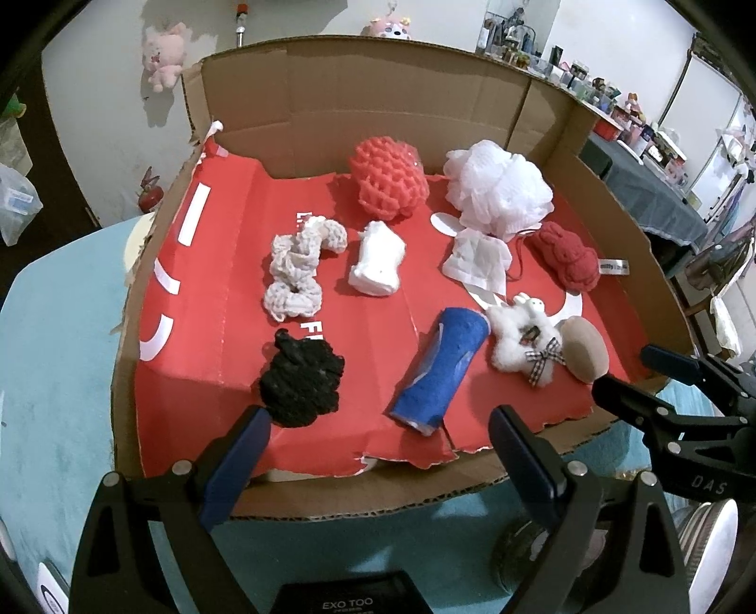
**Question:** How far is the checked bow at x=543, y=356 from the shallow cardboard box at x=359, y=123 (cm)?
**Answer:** 22.7cm.

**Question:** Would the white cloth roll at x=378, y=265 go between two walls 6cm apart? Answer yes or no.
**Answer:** Yes.

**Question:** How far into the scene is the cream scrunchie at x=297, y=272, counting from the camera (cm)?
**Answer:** 15.6cm.

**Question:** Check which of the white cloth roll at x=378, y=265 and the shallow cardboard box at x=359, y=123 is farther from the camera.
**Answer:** The shallow cardboard box.

